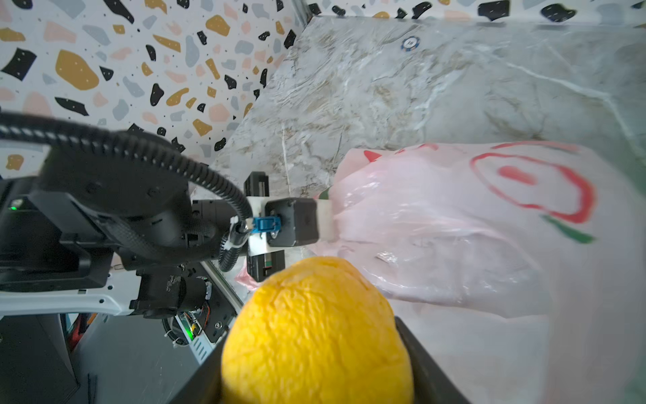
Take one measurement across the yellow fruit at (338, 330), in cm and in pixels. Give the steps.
Actual size ~ 4.8 cm
Edge pixels: (231, 330), (397, 330)
Size in pixels = 397 - 231 = 166 px
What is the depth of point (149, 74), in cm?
53.6
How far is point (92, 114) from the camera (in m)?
0.495
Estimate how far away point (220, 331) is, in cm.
44.6
